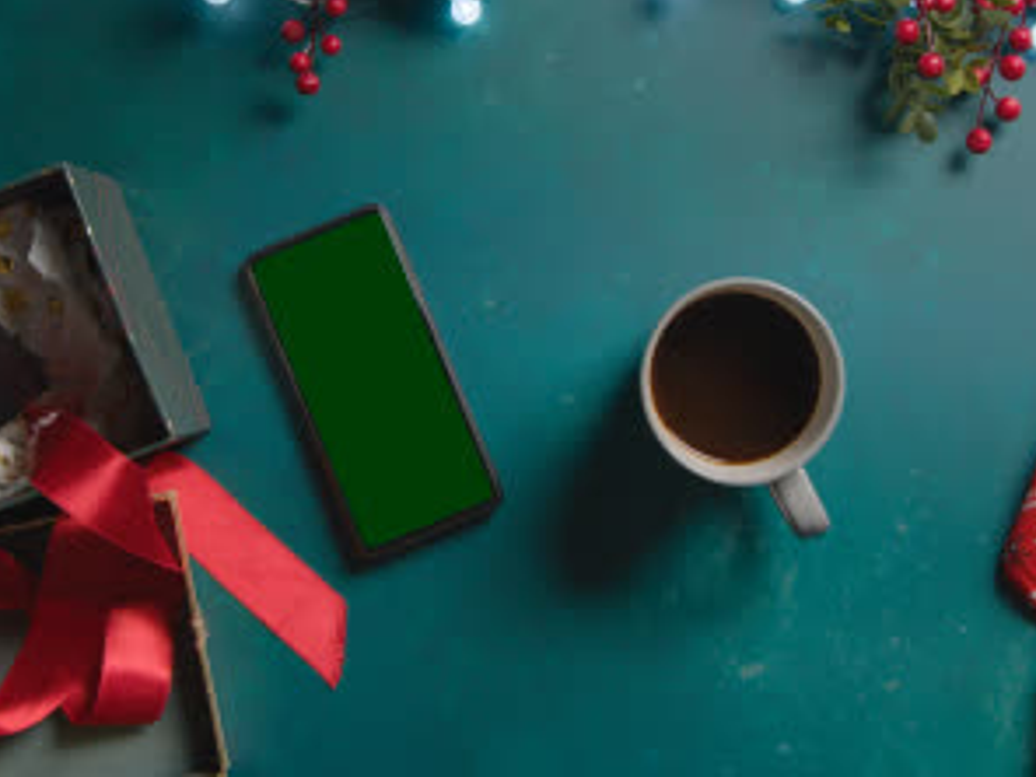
[INFO] range to the open gift box located at (106, 295): 582 millimetres.
[INFO] viewer distance to the smartphone located at (372, 386): 664 millimetres.
[INFO] distance from camera to the white ceramic mug: 603 millimetres.
[INFO] distance the open gift box located at (106, 295) to the smartphone located at (372, 386): 138 millimetres.
[INFO] the point at (803, 110) or the point at (57, 428) in front: The point at (57, 428).
[INFO] distance camera to the point at (645, 54): 681 millimetres.
[INFO] depth at the point at (845, 530): 677 millimetres.
